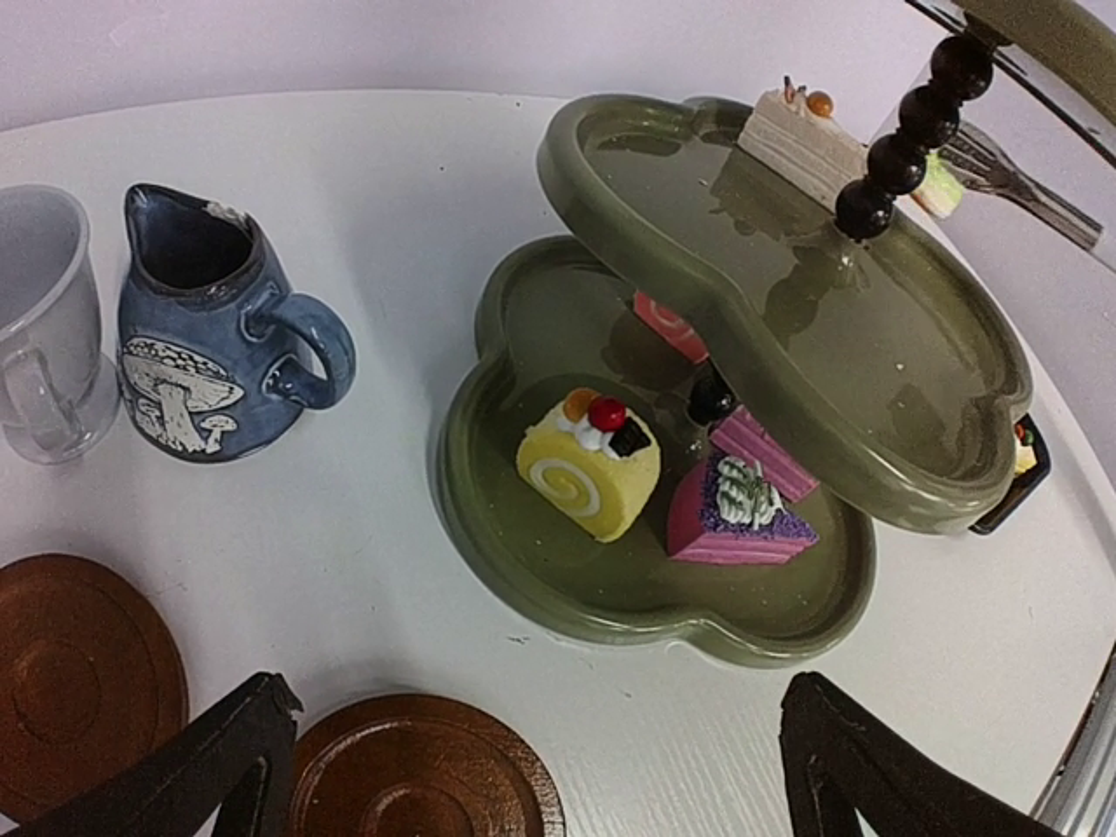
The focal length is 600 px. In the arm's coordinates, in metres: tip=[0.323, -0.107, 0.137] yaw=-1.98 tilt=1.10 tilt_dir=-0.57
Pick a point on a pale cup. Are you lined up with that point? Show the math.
Pale cup: pixel (35, 323)
Spot straight below the gripper: (434, 750)
Error right in the picture ≈ -0.158 m
Error up in the picture ≈ 0.094 m
Picture right, in the arm's axes = (cos(yaw), sin(yaw)) = (cos(-1.98), sin(-1.98)) = (-0.398, -0.917)
Picture up, in the arm's axes = (-sin(yaw), cos(yaw)) = (0.917, -0.398)
Move = error right × picture right + error up × picture up = -0.158 × (-0.398, -0.917) + 0.094 × (0.917, -0.398) = (0.149, 0.107) m
Goal = tip + move = (0.323, -0.107) + (0.149, 0.107) = (0.472, 0.000) m
Distance to move = √(0.149² + 0.107²) = 0.183 m
Lined up (within 0.02 m)? 0.183 ≥ 0.02, so no
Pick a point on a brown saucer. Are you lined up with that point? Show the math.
Brown saucer: pixel (419, 776)
Spot straight below the gripper: (434, 750)
Error right in the picture ≈ -0.005 m
Error up in the picture ≈ -0.011 m
Picture right, in the arm's axes = (cos(yaw), sin(yaw)) = (cos(-1.98), sin(-1.98)) = (-0.398, -0.917)
Picture up, in the arm's axes = (-sin(yaw), cos(yaw)) = (0.917, -0.398)
Move = error right × picture right + error up × picture up = -0.005 × (-0.398, -0.917) + (-0.011) × (0.917, -0.398) = (-0.008, 0.009) m
Goal = tip + move = (0.323, -0.107) + (-0.008, 0.009) = (0.315, -0.098) m
Distance to move = √((-0.008)² + 0.009²) = 0.012 m
Lined up (within 0.02 m)? 0.012 < 0.02, so yes
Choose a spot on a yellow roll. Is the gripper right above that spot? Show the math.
Yellow roll: pixel (588, 462)
Spot straight below the gripper: (434, 750)
Error right in the picture ≈ 0.048 m
Error up in the picture ≈ 0.111 m
Picture right, in the arm's axes = (cos(yaw), sin(yaw)) = (cos(-1.98), sin(-1.98)) = (-0.398, -0.917)
Picture up, in the arm's axes = (-sin(yaw), cos(yaw)) = (0.917, -0.398)
Move = error right × picture right + error up × picture up = 0.048 × (-0.398, -0.917) + 0.111 × (0.917, -0.398) = (0.083, -0.088) m
Goal = tip + move = (0.323, -0.107) + (0.083, -0.088) = (0.406, -0.195) m
Distance to move = √(0.083² + (-0.088)²) = 0.121 m
Lined up (within 0.02 m)? 0.121 ≥ 0.02, so no
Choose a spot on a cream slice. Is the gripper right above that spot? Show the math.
Cream slice: pixel (794, 140)
Spot straight below the gripper: (434, 750)
Error right in the picture ≈ 0.118 m
Error up in the picture ≈ 0.238 m
Picture right, in the arm's axes = (cos(yaw), sin(yaw)) = (cos(-1.98), sin(-1.98)) = (-0.398, -0.917)
Picture up, in the arm's axes = (-sin(yaw), cos(yaw)) = (0.917, -0.398)
Move = error right × picture right + error up × picture up = 0.118 × (-0.398, -0.917) + 0.238 × (0.917, -0.398) = (0.171, -0.203) m
Goal = tip + move = (0.323, -0.107) + (0.171, -0.203) = (0.494, -0.310) m
Distance to move = √(0.171² + (-0.203)²) = 0.265 m
Lined up (within 0.02 m)? 0.265 ≥ 0.02, so no
